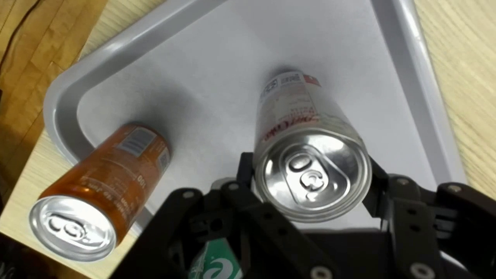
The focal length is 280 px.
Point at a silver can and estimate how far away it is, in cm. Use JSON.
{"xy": [309, 154], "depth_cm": 13.5}
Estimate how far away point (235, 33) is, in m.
0.217
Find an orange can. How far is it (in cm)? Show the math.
Location: (112, 178)
Edges: (76, 165), (134, 221)
Size in pixels = sqrt((134 - 76)^2 + (221 - 165)^2) = 81 px
Actual size: about 5.4 cm
Depth = focal length * actual size / size in pixels = 280 * 5.4 / 81 = 18.7 cm
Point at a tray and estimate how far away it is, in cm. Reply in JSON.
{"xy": [217, 85], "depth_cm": 23.5}
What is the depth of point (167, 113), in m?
0.250
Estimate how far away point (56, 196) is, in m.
0.163
